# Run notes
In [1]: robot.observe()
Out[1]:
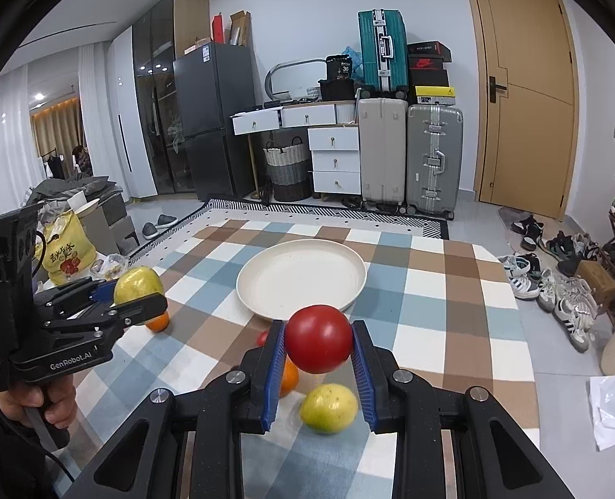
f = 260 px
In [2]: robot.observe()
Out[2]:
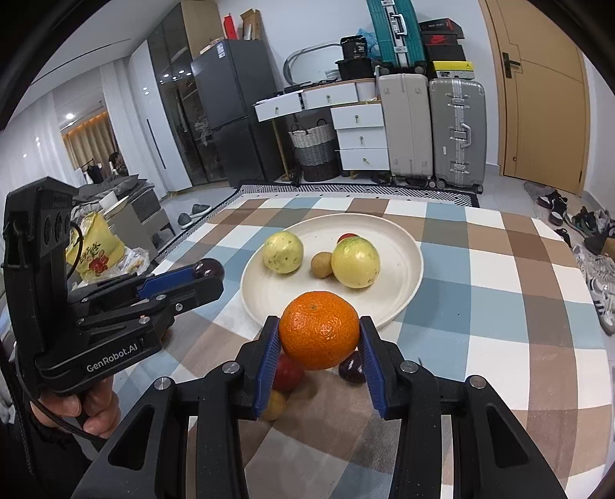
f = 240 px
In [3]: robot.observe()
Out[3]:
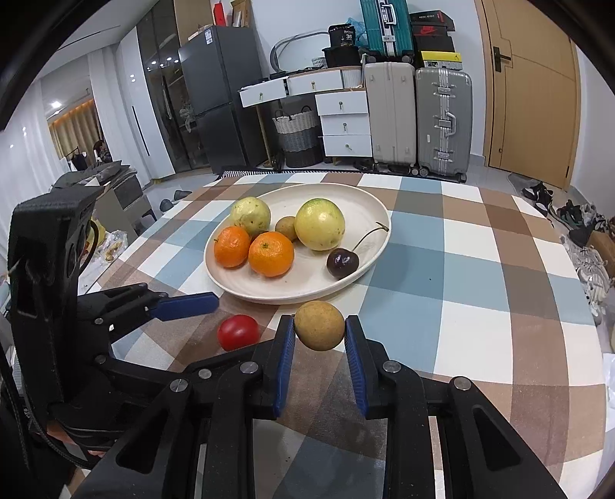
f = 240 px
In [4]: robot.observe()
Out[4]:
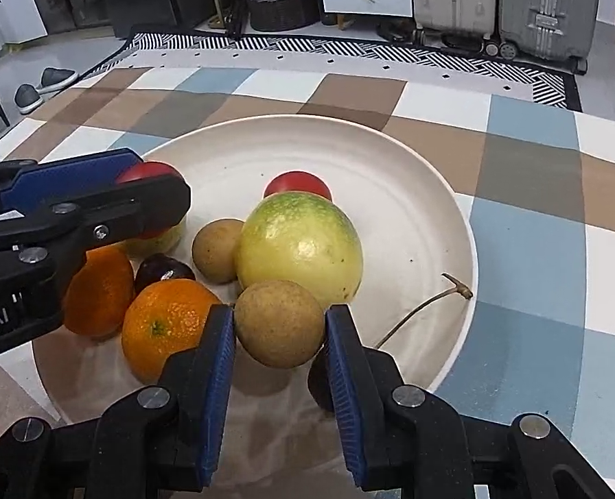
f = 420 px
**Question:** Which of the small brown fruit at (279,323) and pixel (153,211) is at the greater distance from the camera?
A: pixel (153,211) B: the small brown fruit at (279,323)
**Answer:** A

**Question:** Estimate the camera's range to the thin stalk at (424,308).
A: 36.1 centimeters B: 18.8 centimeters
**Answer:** B

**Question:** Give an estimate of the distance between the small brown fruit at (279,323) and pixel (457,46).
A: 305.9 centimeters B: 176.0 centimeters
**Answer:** B

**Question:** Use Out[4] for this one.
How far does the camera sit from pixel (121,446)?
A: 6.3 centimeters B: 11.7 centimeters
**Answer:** A

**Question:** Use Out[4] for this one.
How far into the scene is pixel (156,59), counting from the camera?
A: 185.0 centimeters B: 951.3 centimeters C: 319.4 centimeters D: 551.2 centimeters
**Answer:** A

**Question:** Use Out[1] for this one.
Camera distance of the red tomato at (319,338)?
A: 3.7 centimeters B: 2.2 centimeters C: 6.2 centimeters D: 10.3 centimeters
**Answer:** D

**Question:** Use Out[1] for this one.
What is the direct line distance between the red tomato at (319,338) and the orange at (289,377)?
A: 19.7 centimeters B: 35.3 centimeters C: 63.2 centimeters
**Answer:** A

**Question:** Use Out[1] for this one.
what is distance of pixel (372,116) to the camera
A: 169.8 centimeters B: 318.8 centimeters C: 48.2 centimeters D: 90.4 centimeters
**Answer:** A

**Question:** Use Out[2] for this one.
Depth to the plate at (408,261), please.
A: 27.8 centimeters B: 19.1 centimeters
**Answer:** A

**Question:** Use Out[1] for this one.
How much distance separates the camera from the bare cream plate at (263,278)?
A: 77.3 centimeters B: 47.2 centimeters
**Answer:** B

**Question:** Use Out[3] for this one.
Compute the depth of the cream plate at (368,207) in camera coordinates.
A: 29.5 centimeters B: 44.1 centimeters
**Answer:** A

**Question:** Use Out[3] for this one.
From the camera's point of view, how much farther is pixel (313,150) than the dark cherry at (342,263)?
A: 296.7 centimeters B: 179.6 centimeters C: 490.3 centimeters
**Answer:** B

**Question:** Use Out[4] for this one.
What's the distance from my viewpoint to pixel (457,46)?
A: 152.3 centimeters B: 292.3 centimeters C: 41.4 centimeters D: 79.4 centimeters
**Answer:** A

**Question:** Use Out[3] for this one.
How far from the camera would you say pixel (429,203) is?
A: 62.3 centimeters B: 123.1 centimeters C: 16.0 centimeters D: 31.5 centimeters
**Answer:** D

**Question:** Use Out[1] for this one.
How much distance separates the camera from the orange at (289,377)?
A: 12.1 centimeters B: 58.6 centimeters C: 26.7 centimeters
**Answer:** C

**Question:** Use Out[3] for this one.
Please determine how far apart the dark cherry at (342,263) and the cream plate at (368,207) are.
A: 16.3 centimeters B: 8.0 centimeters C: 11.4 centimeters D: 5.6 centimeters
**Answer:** C

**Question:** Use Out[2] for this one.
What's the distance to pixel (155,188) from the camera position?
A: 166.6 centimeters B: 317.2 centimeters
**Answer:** B

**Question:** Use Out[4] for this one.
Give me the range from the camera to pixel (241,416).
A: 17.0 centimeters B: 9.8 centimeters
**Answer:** A

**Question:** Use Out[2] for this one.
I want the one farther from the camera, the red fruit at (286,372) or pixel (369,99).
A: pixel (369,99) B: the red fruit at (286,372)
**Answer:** A

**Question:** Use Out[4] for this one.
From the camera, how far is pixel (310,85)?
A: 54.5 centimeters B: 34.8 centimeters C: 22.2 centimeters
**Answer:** B

